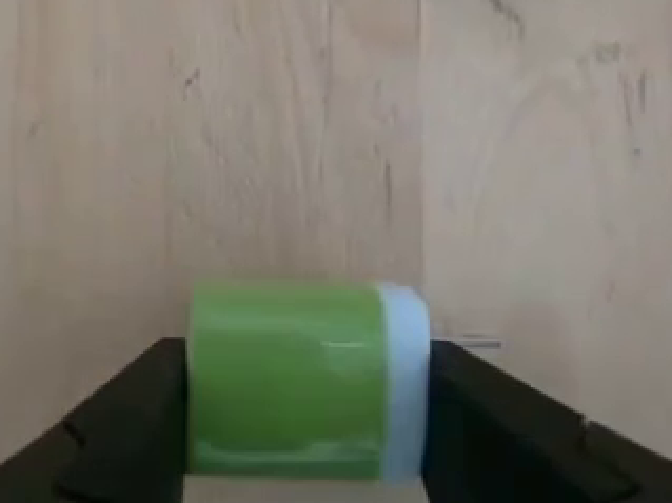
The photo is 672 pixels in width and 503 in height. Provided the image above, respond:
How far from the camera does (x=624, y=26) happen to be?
5.36 inches

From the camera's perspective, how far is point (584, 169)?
13.4 cm

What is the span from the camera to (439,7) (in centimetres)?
13.2

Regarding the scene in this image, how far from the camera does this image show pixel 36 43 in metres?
0.123

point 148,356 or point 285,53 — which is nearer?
point 148,356

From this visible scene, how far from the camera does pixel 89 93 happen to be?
124 millimetres

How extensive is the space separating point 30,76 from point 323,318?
75 mm

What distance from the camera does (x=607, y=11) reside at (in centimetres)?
13.6

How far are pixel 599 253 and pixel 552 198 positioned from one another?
0.043 feet

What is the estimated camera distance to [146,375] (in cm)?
8.6

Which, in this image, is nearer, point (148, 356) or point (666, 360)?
point (148, 356)

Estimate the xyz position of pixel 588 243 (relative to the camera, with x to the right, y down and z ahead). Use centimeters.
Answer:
(4.5, -0.2, 13.3)

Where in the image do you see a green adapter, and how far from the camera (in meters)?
(291,377), 0.094 meters

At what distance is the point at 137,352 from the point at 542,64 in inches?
3.64

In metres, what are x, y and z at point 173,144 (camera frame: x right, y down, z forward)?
(-0.031, -0.020, 0.125)

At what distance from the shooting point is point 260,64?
0.420 feet

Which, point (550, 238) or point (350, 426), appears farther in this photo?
point (550, 238)

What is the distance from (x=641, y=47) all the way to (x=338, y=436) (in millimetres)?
94
